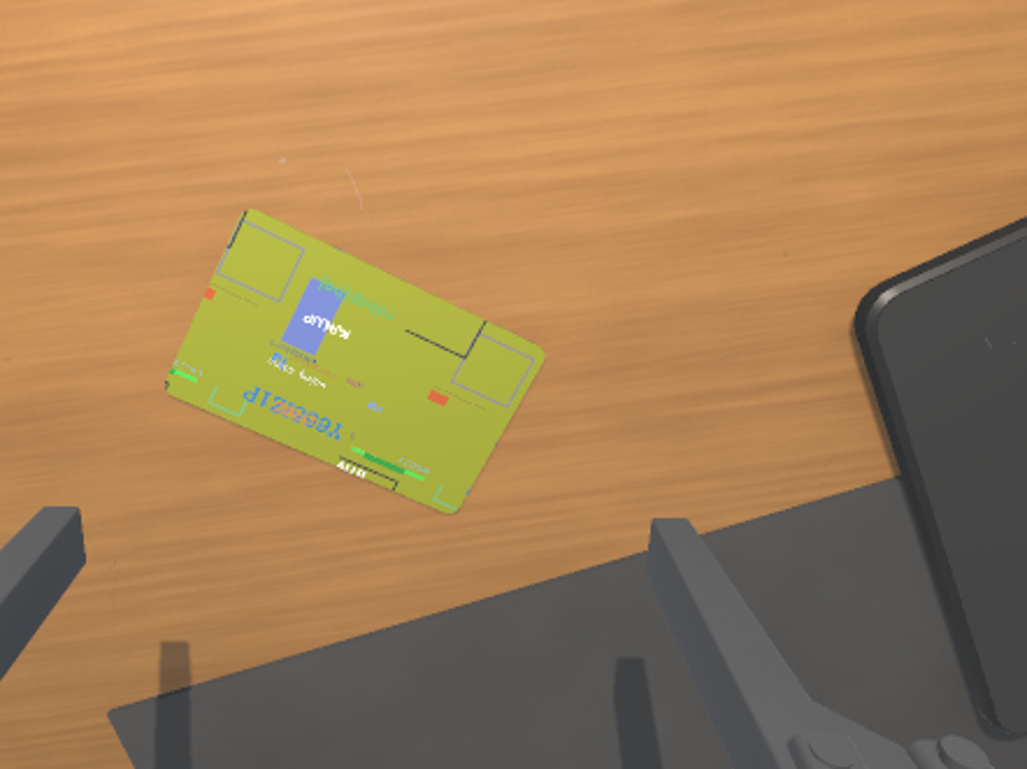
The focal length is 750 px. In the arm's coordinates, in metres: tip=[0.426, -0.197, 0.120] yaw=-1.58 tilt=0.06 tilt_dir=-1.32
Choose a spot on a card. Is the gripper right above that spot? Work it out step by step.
Card: pixel (352, 363)
Spot straight below the gripper: (371, 406)
Gap right in the picture ≈ -0.005 m
Gap up in the picture ≈ 0.012 m
Picture right, in the arm's axes = (cos(yaw), sin(yaw)) = (cos(-1.58), sin(-1.58)) = (-0.009, -1.000)
Picture up, in the arm's axes = (-sin(yaw), cos(yaw)) = (1.000, -0.009)
Move = gap right · picture right + gap up · picture up = -0.005 · (-0.009, -1.000) + 0.012 · (1.000, -0.009) = (0.012, 0.005) m
New position = tip + move = (0.426, -0.197) + (0.012, 0.005) = (0.438, -0.192) m
Length of the move = √(0.012² + 0.005²) = 0.013 m
Lined up (within 0.02 m)? 0.013 < 0.02, so yes
